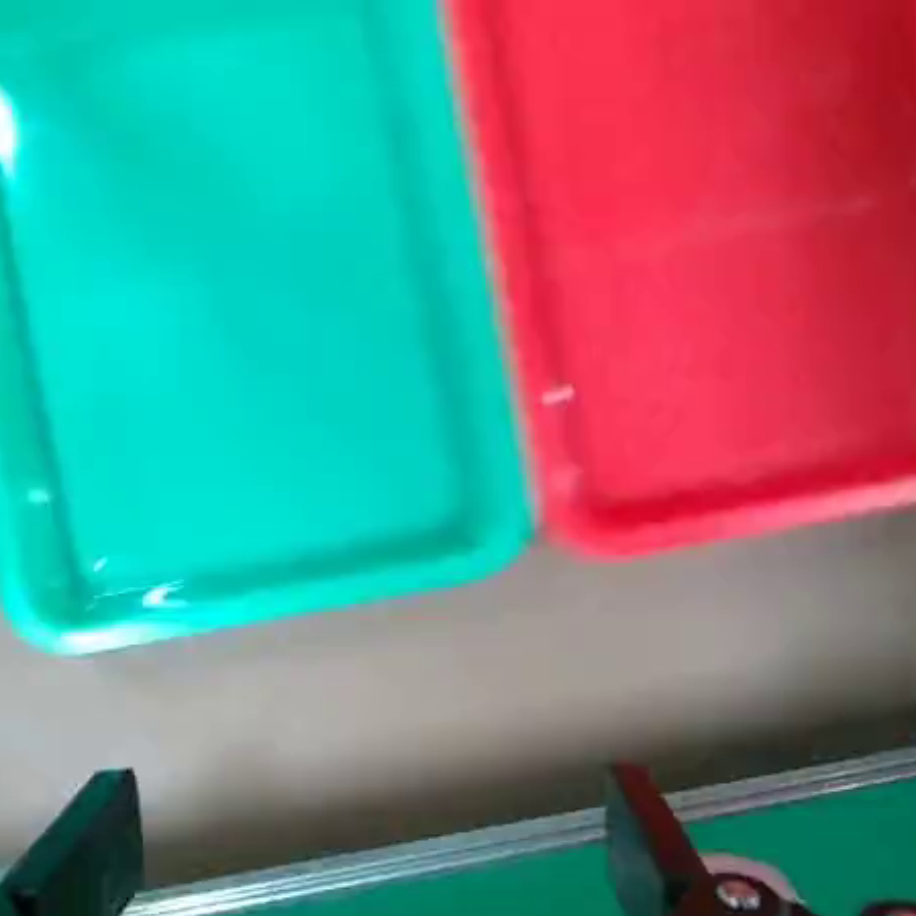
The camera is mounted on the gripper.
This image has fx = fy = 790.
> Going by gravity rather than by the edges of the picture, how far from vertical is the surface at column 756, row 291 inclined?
about 90 degrees
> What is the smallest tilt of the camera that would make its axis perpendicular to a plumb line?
about 88 degrees
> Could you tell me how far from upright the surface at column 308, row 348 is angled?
about 89 degrees
